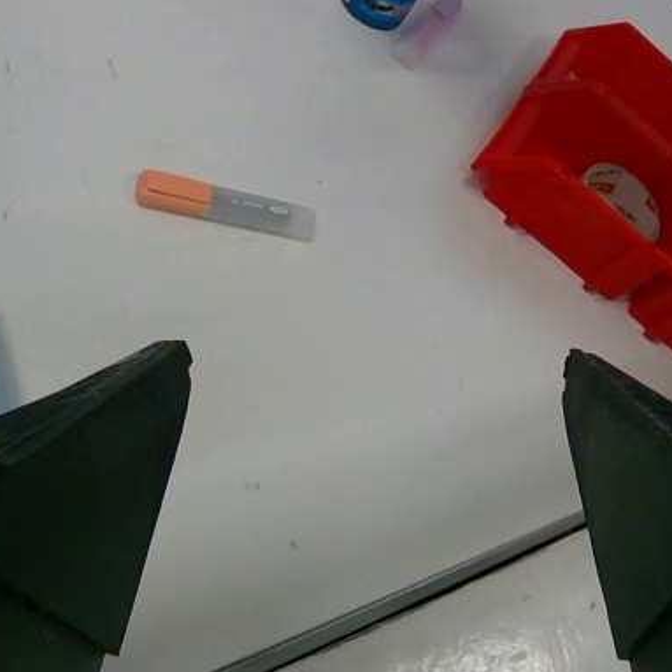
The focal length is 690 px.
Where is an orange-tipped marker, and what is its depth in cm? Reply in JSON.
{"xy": [167, 192], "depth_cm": 42.8}
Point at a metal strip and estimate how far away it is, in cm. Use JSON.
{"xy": [355, 621], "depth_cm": 38.6}
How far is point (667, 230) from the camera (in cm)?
58.6
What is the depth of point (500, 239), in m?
0.563
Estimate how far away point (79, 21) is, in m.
0.470
